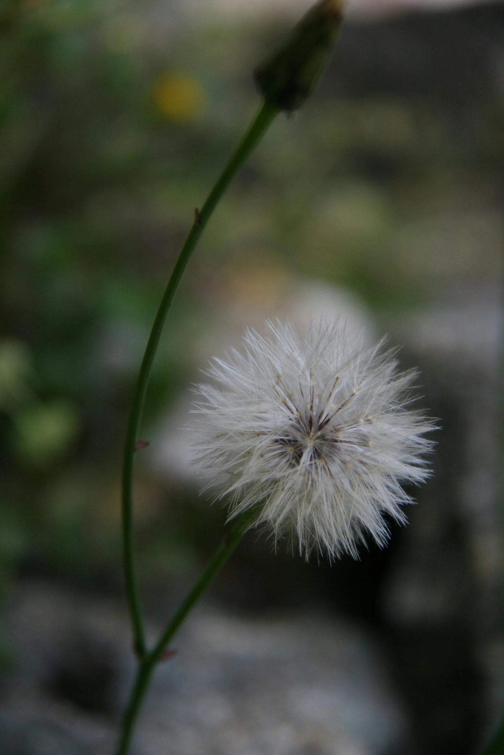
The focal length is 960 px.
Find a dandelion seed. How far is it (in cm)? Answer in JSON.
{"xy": [313, 436], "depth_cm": 16.1}
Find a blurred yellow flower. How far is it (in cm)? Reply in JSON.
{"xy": [179, 97], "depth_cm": 40.7}
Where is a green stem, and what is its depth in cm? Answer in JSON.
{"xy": [151, 348], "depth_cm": 13.8}
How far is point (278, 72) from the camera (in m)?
0.137
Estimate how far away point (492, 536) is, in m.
0.314
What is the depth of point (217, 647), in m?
0.324
